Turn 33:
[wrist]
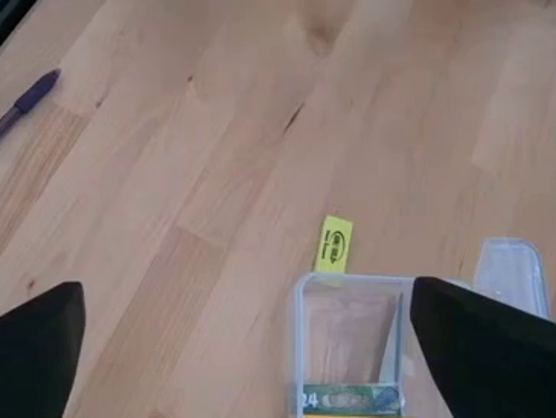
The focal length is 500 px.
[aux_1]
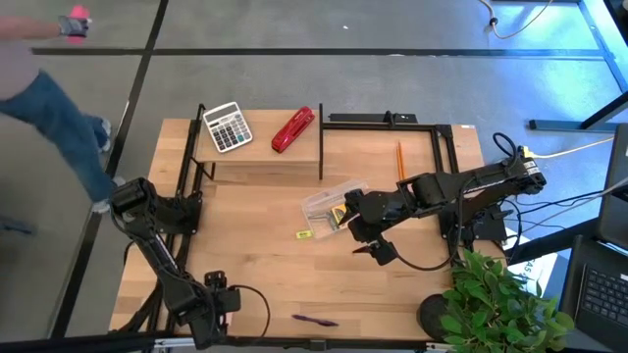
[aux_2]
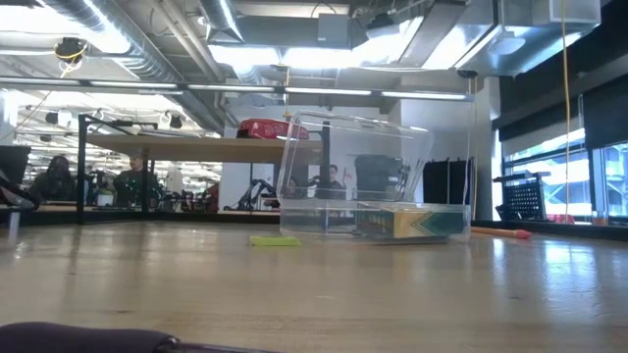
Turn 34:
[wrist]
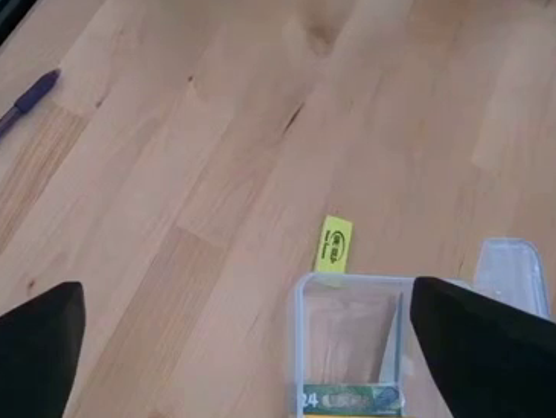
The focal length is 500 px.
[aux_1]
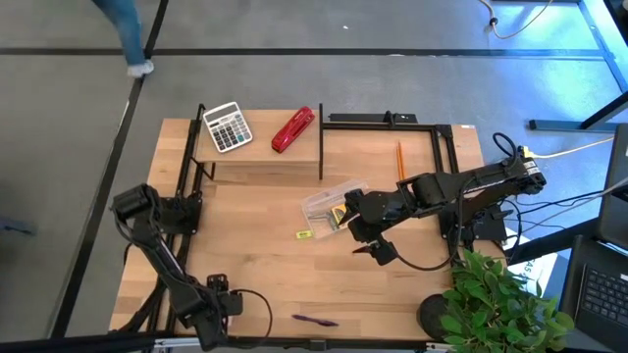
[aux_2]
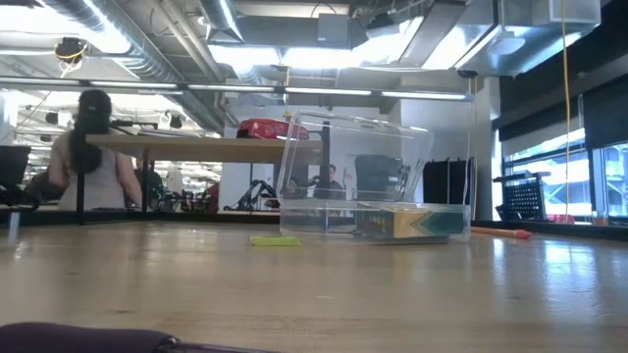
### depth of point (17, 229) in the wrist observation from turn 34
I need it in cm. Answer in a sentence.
The depth is 32.2 cm.

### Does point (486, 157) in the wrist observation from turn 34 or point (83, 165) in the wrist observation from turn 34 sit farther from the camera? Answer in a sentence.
Point (486, 157) in the wrist observation from turn 34 is the farther one.

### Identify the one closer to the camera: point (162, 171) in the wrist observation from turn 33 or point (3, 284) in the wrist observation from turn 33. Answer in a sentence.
It's point (3, 284) in the wrist observation from turn 33.

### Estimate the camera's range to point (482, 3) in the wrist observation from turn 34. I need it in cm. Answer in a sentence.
Point (482, 3) in the wrist observation from turn 34 sits about 49.5 cm away.

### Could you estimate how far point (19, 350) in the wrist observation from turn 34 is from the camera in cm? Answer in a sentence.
Point (19, 350) in the wrist observation from turn 34 sits about 7.0 cm away.

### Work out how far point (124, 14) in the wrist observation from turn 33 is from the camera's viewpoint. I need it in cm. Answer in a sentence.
That's 40.1 cm.

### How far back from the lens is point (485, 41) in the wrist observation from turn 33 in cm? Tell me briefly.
48.0 cm.

